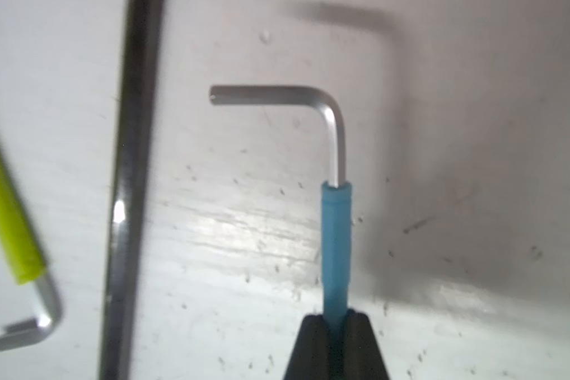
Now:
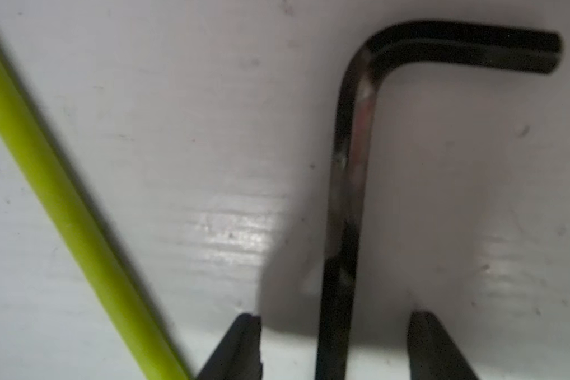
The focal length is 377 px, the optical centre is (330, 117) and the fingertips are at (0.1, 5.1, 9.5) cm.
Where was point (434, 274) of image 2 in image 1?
[207, 153]
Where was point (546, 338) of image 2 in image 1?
[289, 216]
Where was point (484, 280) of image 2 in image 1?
[242, 161]
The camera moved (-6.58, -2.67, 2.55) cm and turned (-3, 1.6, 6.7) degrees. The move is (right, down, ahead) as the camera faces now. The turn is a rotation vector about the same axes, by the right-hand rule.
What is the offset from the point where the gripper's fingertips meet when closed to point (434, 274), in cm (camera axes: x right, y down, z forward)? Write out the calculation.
In image 1: (207, 153)
Lens distortion: small
Without the rotation = (207, 153) rotated by (3, -1.6, -6.7) degrees = (200, 148)
Shift in x = 200 − 434 = -234 px
Pixels from centre = 200 − 330 = -130 px
Depth = (focal length × move right − pixels from centre × move ahead) ÷ shift = (377 × (-6.58) − (-130) × 2.55) ÷ (-234) = (-2480.66 − (-331.5)) ÷ (-234) = -2149.16 ÷ (-234) = 9.2 cm
Right of the camera ≈ 2.5 cm
Down from the camera ≈ 3.6 cm
From the fingertips = (right, down, depth) − fingertips = (2.5, 3.6, 9.2) − (0.1, 5.1, 9.5) = (2.4, -1.5, -0.3) cm
Between the fingers? maybe
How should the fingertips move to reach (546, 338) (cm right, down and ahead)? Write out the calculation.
In image 1: (289, 216)
Lens distortion: small
Without the rotation = (289, 216) rotated by (3, -1.6, -6.7) degrees = (290, 200)
Shift in x = 290 − 546 = -256 px
Pixels from centre = 290 − 330 = -40 px
Depth = (focal length × move right − pixels from centre × move ahead) ÷ shift = (377 × (-6.58) − (-40) × 2.55) ÷ (-256) = (-2480.66 − (-102)) ÷ (-256) = -2378.66 ÷ (-256) = 9.3 cm
Right of the camera ≈ 5.3 cm
Down from the camera ≈ 5.1 cm
From the fingertips = (right, down, depth) − fingertips = (5.3, 5.1, 9.3) − (0.1, 5.1, 9.5) = (5.2, 0.0, -0.2) cm
Between the fingers? no
